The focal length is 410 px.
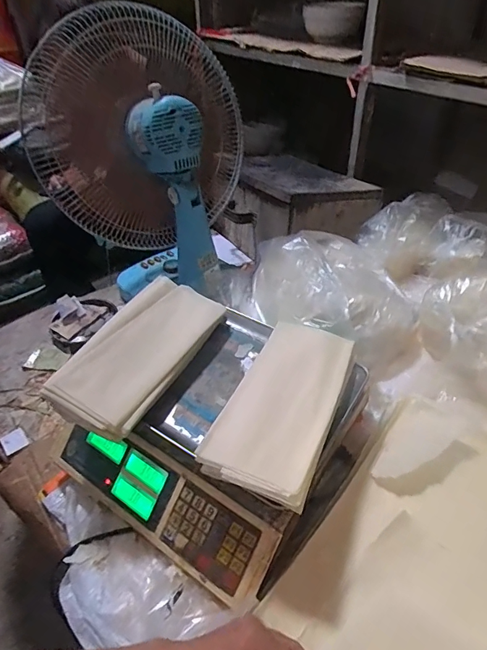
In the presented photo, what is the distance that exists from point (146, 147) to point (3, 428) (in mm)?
538

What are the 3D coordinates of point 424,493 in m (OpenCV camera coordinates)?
(0.226, 0.211, 0.514)

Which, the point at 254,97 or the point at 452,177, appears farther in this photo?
the point at 254,97

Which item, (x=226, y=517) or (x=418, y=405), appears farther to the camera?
(x=418, y=405)

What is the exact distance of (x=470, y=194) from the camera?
49.10 inches

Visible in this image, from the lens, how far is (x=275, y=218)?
913mm

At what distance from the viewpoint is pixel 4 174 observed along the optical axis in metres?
1.714

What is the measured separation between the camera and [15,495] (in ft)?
2.005

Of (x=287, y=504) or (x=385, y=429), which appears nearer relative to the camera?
(x=287, y=504)

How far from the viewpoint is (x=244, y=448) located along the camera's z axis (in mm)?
443

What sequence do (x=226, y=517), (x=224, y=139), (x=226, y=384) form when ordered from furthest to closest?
(x=224, y=139)
(x=226, y=384)
(x=226, y=517)

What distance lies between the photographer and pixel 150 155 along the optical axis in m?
0.702

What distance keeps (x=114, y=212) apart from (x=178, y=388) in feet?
1.519

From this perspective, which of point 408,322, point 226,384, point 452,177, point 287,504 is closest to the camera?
point 287,504

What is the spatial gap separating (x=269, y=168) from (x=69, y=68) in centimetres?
51.3

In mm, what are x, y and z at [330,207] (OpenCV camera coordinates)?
(184, -248, 869)

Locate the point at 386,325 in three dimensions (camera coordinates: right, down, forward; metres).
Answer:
(0.232, 0.001, 0.667)

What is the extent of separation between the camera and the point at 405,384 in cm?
65.7

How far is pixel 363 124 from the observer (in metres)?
0.976

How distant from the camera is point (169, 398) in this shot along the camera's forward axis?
1.784 feet

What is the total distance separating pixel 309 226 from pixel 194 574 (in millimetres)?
648

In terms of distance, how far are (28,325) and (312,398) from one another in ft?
2.263

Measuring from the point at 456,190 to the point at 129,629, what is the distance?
1349 millimetres
